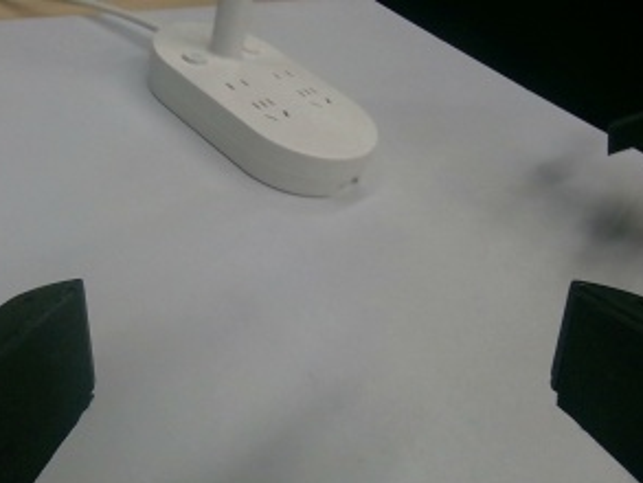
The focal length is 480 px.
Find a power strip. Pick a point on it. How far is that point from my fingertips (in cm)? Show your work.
Where the fingertips would meet: at (319, 295), depth ≈ 11.4 cm
Power strip: at (297, 135), depth ≈ 28.6 cm
Forward = object depth − fingertip depth = 28.6 − 11.4 = 17.2 cm
Right of the fingertips ≈ 0.1 cm
Down from the fingertips ≈ -8.5 cm
Distance = √(forward² + right² + down²) = √(17.2² + 0.1² + (-8.5)²) = 19.2 cm
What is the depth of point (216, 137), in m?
0.30
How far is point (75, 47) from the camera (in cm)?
34.5
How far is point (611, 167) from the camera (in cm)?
46.0
